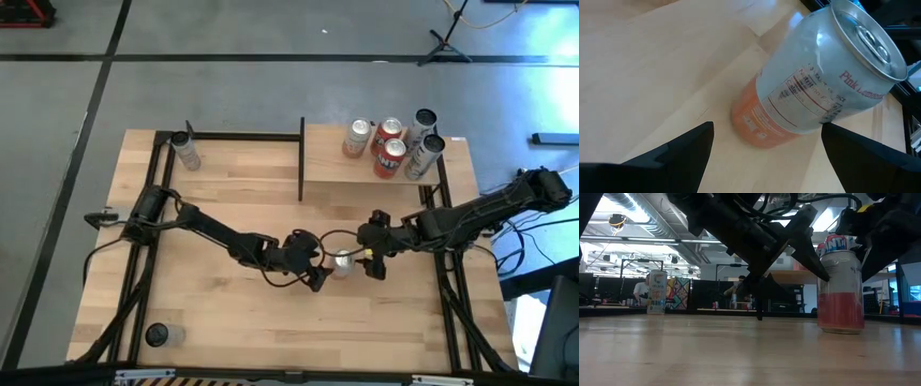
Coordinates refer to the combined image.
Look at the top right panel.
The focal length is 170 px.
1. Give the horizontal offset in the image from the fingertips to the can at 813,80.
0.024 meters to the right
